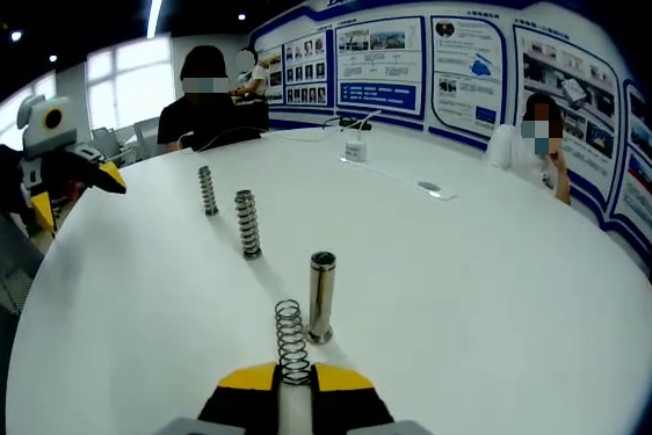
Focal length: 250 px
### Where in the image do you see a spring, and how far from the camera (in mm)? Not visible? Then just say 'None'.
column 290, row 341, 134 millimetres

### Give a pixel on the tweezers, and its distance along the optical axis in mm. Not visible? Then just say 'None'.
None

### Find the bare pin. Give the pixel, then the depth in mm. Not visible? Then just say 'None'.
column 321, row 297, 116 millimetres

